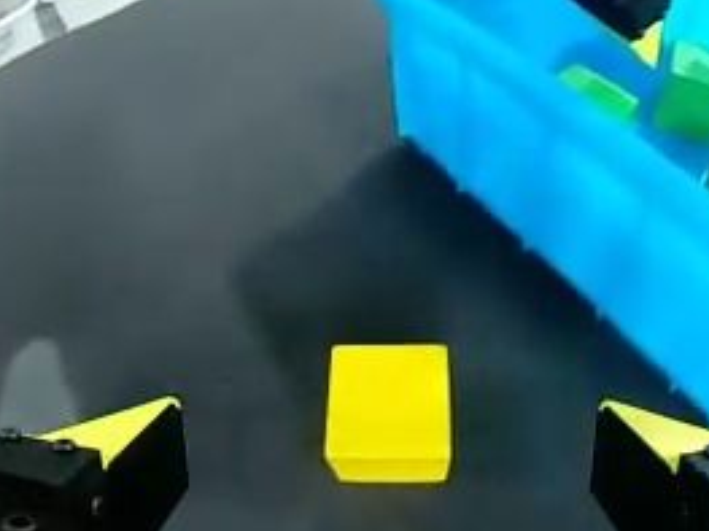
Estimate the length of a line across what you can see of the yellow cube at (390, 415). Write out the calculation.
Actual span ~ 3.0 cm
Edge pixels: (327, 415), (451, 415)
Span in pixels = 451 - 327 = 124 px
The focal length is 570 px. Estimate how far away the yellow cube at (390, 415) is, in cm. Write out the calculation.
Depth = focal length * actual span / span in pixels = 570 * 3.0 / 124 = 13.8 cm
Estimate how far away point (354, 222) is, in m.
0.208
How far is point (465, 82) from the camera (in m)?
0.172
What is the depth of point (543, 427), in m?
0.155
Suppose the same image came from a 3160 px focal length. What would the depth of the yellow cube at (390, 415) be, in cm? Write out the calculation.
Depth = focal length * actual span / span in pixels = 3160 * 3.0 / 124 = 76.5 cm
